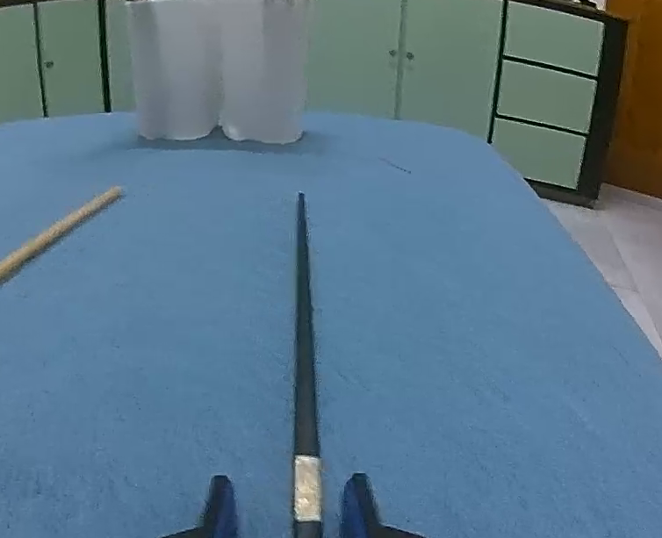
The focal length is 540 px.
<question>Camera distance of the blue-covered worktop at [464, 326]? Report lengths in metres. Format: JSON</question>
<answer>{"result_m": 0.20}</answer>
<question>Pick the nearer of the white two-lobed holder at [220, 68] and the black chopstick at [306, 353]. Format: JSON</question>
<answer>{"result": "black chopstick"}</answer>
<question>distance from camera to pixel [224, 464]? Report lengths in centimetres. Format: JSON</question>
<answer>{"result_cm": 13}</answer>
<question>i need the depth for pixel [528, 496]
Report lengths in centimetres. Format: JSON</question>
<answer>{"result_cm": 13}</answer>
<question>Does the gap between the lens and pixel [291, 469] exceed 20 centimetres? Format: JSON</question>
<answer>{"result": false}</answer>
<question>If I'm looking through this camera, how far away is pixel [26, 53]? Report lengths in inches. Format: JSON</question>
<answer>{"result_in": 66}</answer>
